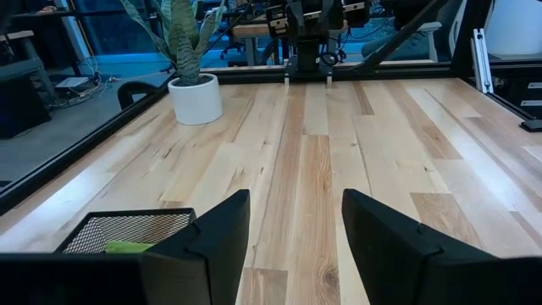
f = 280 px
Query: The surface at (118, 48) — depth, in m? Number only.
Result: 4.576
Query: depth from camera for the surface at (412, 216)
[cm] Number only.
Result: 28.8
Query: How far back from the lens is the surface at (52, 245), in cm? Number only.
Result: 28.9
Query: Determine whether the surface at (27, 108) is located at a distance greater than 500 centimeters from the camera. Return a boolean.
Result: false
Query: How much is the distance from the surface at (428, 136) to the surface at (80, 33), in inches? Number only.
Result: 205.5
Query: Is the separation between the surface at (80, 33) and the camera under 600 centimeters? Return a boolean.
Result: true
